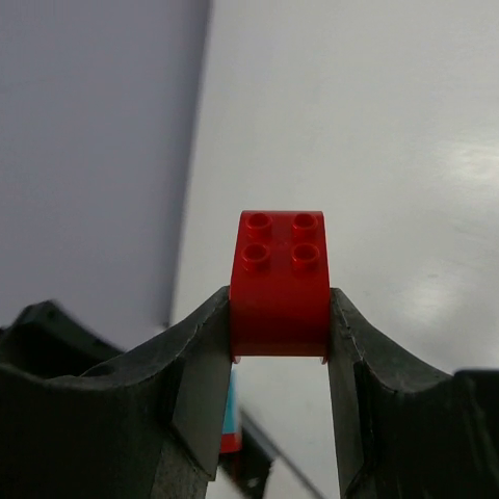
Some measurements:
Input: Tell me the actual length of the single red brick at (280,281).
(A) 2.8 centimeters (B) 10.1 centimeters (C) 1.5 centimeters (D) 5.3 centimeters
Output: D
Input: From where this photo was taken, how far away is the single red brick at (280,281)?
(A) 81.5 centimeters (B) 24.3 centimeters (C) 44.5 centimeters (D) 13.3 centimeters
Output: D
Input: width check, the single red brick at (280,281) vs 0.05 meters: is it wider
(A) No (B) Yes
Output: A
